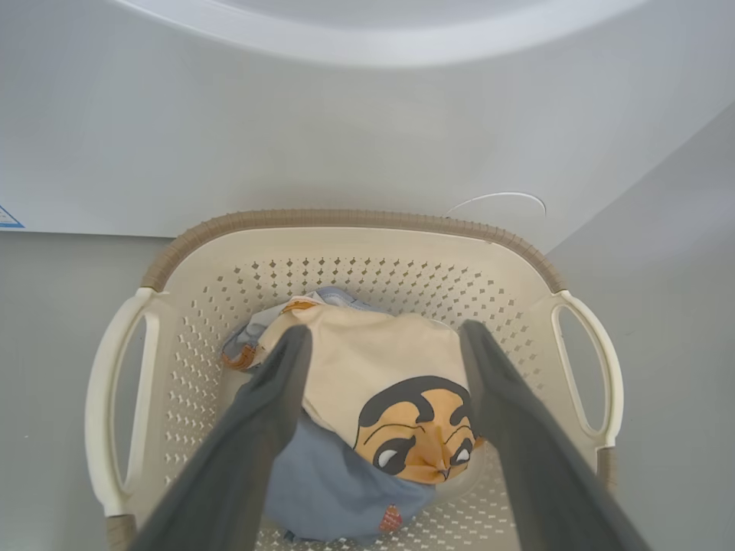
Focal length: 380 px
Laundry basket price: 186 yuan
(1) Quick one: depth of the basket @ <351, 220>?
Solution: 26.6 centimeters.
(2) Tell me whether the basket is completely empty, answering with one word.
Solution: No
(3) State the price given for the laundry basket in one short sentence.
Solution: The laundry basket's price is 186 yuan.
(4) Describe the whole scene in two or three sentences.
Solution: A cream plastic basket with small perforations, light side handles and a tan rim sits in front of a pale grey surface with a curved white edge at the top. Inside are a cream cloth printed with a cartoon-like face and some blue-grey fabric. Two blurry dark gripper fingers reach in from the bottom of the view.
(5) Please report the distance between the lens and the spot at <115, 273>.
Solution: 34.4 centimeters.
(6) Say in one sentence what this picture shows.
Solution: A two-fingered gripper is held over a cream laundry basket with a few pieces of fabric in it, in front of a smooth pale grey surface.
